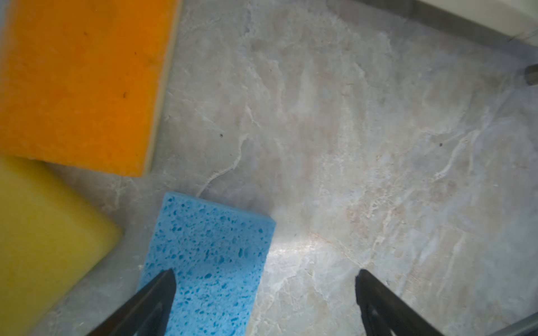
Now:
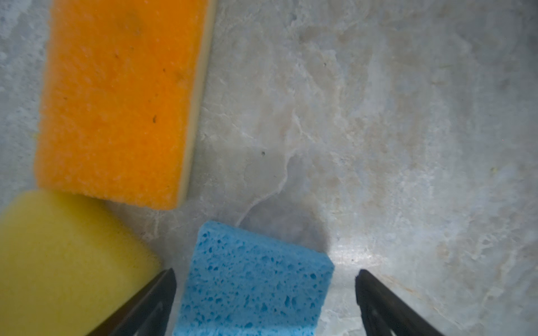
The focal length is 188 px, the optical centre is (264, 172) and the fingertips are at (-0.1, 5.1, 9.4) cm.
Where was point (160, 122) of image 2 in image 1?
[130, 98]
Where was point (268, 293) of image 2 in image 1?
[225, 247]
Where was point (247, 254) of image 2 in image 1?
[207, 215]
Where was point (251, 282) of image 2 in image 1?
[210, 239]
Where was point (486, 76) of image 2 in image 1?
[373, 94]
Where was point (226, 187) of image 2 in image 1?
[188, 162]
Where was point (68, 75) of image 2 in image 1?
[30, 43]
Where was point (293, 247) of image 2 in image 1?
[246, 211]
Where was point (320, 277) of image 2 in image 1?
[266, 231]
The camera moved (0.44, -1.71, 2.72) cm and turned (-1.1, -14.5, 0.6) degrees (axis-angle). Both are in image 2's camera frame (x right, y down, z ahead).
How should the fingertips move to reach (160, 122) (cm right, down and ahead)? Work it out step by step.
In image 1: (130, 98)
Lens distortion: small
Without the rotation = (130, 98) rotated by (1.1, 14.5, -0.6) degrees = (191, 105)
Disparity in x = 191 - 160 = 31 px
Pixels from centre = 191 - 264 = -73 px
Depth = (focal length * move right - pixels from centre * move ahead) / disparity = (188 * 0.44 - (-73) * 2.72) / 31 = (82.72 - (-198.56)) / 31 = 281.28 / 31 = 9.1 cm
Right of the camera = (x - centre x) * depth / focal length = (160 - 264) * 9.1 / 188 = -5.0 cm
Down from the camera = (y - centre y) * depth / focal length = (122 - 172) * 9.1 / 188 = -2.4 cm
Offset = (right, down, depth) - fingertips = (-5.0, -2.4, 9.1) - (-0.1, 5.1, 9.4) = (-4.9, -7.5, -0.3) cm
Between the fingers? no
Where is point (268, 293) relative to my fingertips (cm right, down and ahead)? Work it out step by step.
In image 1: (225, 247)
Lens distortion: small
Without the rotation = (225, 247) rotated by (1.1, 14.5, -0.6) degrees = (274, 242)
Disparity in y = 242 - 293 = -51 px
Pixels from centre = 242 - 172 = 70 px
Depth = (focal length * move down - pixels from centre * move ahead) / disparity = (188 * (-1.71) - 70 * 2.72) / (-51) = (-321.48 - 190.4) / (-51) = -511.88 / (-51) = 10.0 cm
Right of the camera: about 0.2 cm
Down from the camera: about 6.0 cm
Offset = (right, down, depth) - fingertips = (0.2, 6.0, 10.0) - (-0.1, 5.1, 9.4) = (0.3, 0.9, 0.6) cm
Between the fingers? maybe
